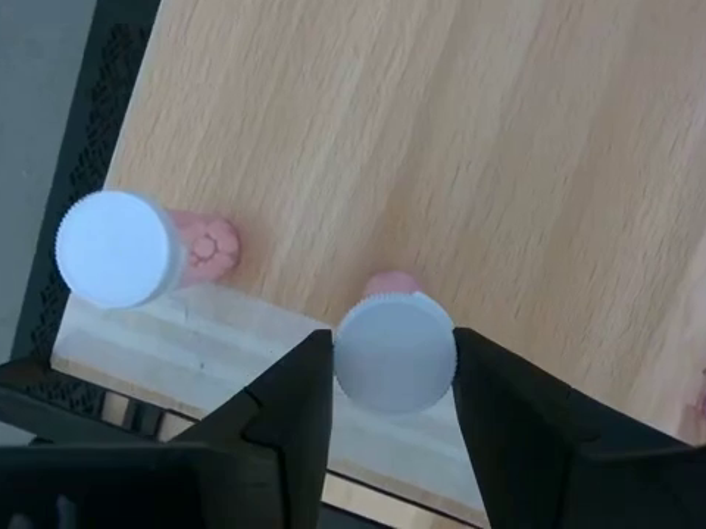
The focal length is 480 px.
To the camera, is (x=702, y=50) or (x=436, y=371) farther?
(x=702, y=50)

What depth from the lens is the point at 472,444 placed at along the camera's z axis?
92 mm

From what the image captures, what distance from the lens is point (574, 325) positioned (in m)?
0.16

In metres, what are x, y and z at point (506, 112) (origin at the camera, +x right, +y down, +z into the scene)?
(0.050, -0.050, 0.156)

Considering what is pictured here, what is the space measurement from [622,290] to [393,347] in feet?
0.33

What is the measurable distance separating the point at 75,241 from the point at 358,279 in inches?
3.40

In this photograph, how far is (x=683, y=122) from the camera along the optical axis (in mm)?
153

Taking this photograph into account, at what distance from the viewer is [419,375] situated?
100 mm

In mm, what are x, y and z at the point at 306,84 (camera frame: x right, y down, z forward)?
(-16, -60, 159)

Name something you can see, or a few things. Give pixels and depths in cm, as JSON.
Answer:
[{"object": "pink bottle", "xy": [393, 350], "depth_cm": 10.0}]

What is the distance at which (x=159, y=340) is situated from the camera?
16.7cm

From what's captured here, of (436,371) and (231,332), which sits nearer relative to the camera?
(436,371)

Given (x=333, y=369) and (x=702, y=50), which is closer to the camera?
(x=333, y=369)

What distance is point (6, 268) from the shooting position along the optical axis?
3.895 ft

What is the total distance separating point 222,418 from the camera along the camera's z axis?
6.6 centimetres

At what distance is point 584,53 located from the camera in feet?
0.51

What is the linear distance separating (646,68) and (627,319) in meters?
0.08
